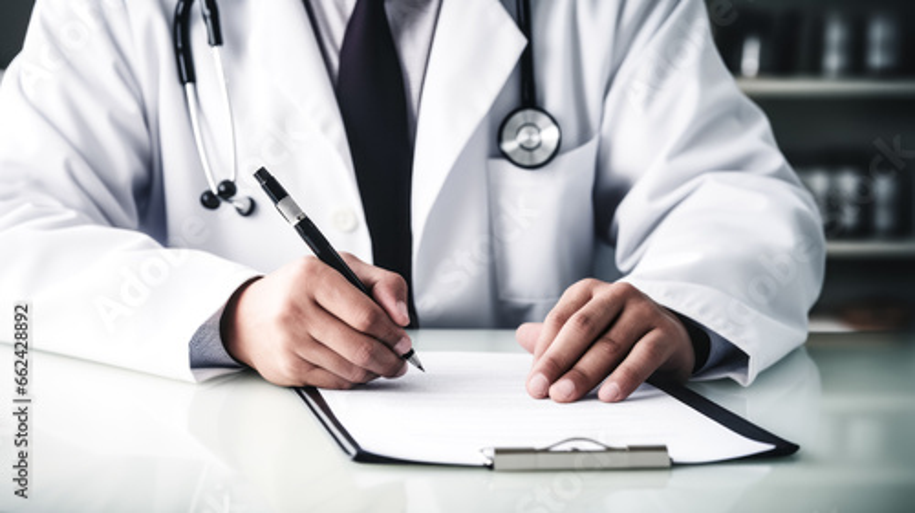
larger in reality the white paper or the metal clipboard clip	white paper
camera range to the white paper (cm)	72.2
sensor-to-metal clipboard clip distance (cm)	64.5
